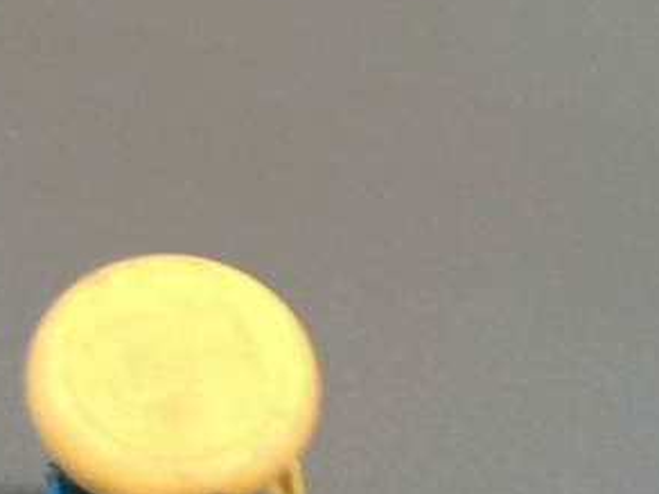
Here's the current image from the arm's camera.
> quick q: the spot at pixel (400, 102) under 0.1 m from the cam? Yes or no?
No.
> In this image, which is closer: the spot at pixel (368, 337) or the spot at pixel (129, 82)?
The spot at pixel (368, 337).
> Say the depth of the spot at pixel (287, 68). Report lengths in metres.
0.263 m.
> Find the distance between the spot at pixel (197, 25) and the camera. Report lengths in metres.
0.267 m.
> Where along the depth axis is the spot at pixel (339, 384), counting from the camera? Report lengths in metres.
0.201 m.
